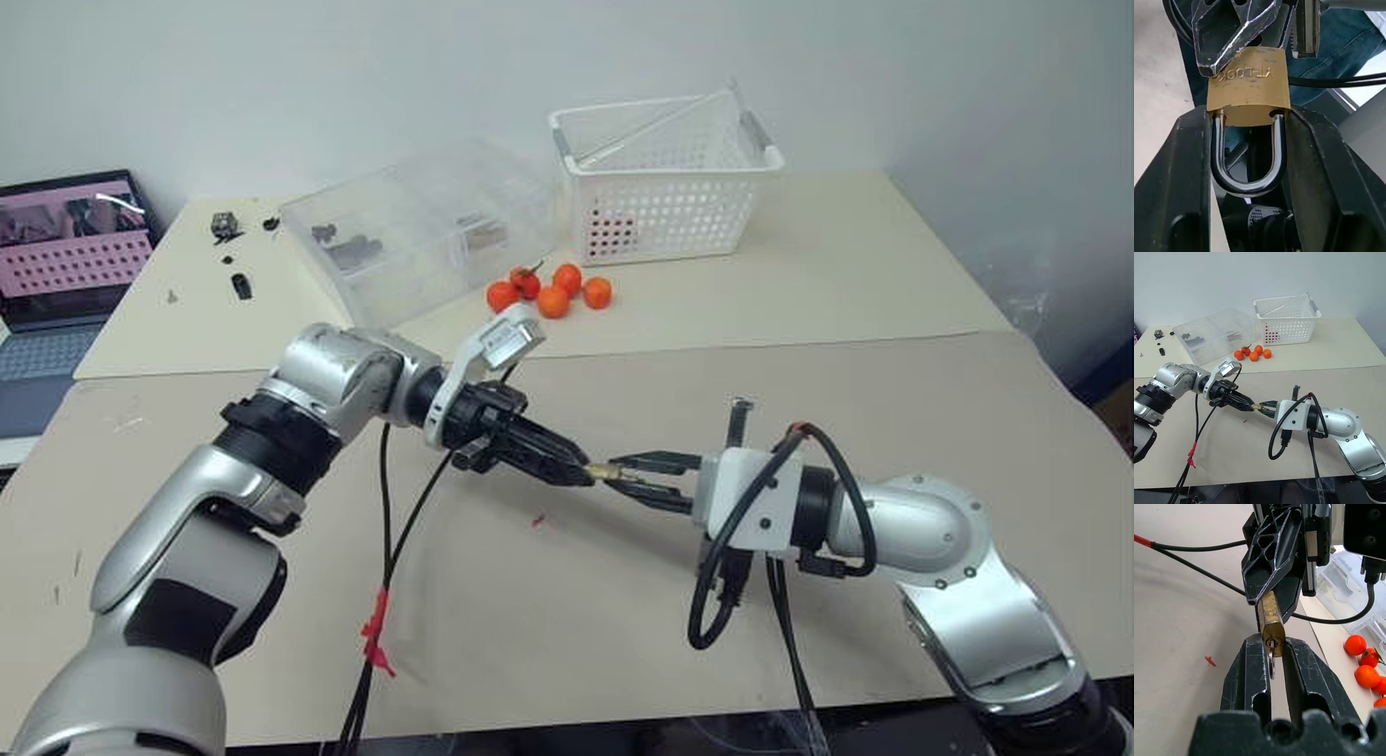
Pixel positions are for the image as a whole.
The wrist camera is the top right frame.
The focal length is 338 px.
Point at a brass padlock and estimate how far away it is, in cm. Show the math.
Pixel: (1248, 88)
Edge pixels: (1208, 87), (1288, 87)
Span in pixels = 1288 − 1208 = 80 px
Physical span ≈ 2.3 cm
Depth = focal length × physical span ÷ span in pixels = 338 × 2.3 ÷ 80 = 9.7 cm
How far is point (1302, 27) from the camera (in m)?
0.162
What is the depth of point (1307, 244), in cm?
7.5
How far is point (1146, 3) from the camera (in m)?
0.357
